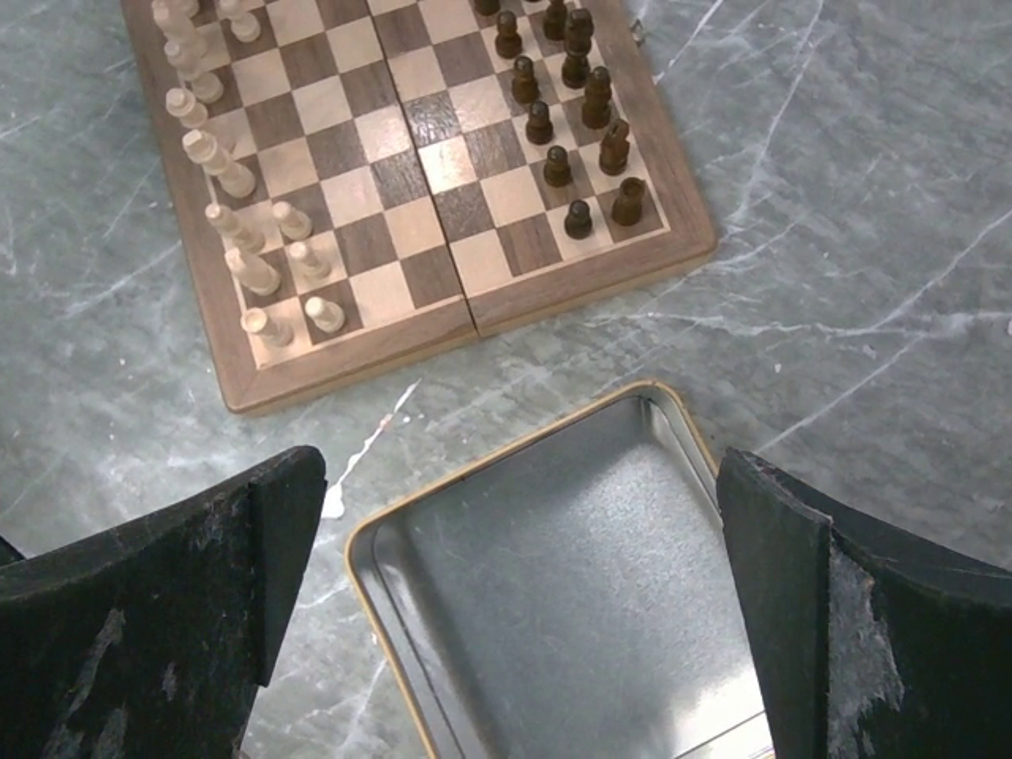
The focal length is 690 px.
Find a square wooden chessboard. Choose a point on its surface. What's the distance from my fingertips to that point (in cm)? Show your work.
Where the fingertips would meet: pixel (518, 462), depth: about 14.9 cm
Square wooden chessboard: pixel (367, 114), depth: about 40.0 cm
Ahead = object depth - fingertip depth = 40.0 - 14.9 = 25.1 cm
Right of the fingertips: about -9.8 cm
Down from the fingertips: about -17.2 cm
Total distance = sqrt(ahead^2 + right^2 + down^2) = sqrt(25.1^2 + (-9.8)^2 + (-17.2)^2) = 32.0 cm
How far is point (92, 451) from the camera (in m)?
0.396
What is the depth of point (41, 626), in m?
0.067
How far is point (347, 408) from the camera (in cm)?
39.7
